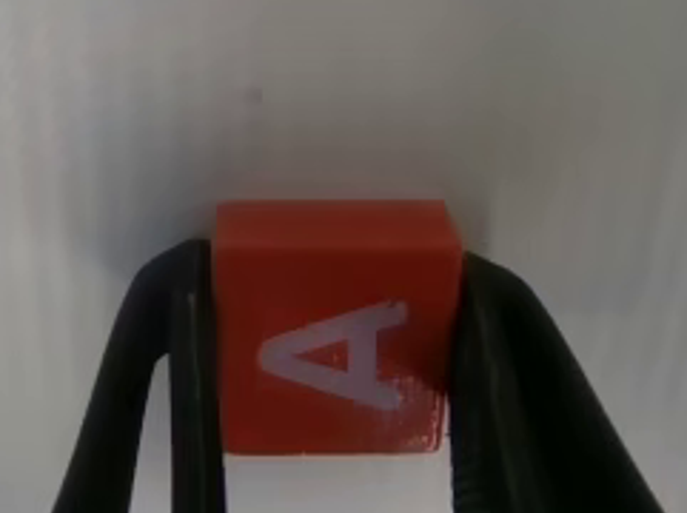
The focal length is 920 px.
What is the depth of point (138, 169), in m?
0.116
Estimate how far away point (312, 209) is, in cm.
11.3
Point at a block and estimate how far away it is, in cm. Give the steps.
Position in the image: (332, 340)
Endpoints: (337, 200), (337, 454)
Size in pixels = 454 - 200 = 254 px
Physical size ≈ 3.2 cm
Depth = focal length · physical size / size in pixels = 920 · 3.2 / 254 = 11.6 cm
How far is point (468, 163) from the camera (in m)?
0.115
